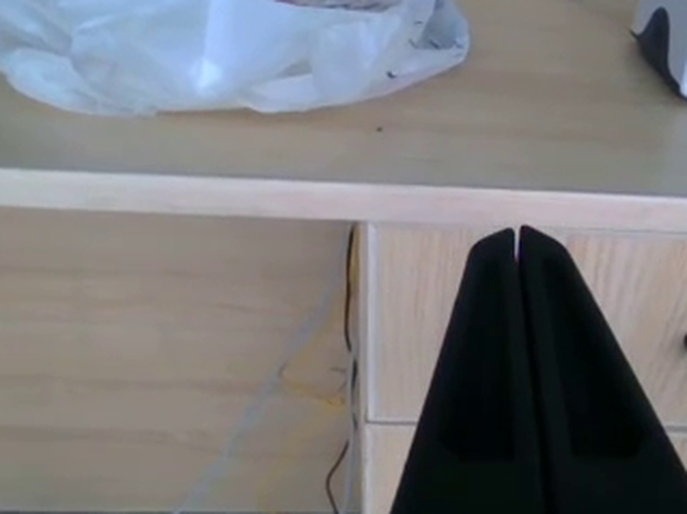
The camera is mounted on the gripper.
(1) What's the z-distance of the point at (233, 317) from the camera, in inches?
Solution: 36.9 inches
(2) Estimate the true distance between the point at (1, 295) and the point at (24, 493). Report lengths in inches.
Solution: 17.6 inches
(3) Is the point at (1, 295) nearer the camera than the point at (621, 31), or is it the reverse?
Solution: the point at (621, 31)
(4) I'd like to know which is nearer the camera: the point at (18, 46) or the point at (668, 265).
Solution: the point at (668, 265)
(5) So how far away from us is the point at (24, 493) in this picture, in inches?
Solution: 48.4 inches
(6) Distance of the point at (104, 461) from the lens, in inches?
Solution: 45.6 inches
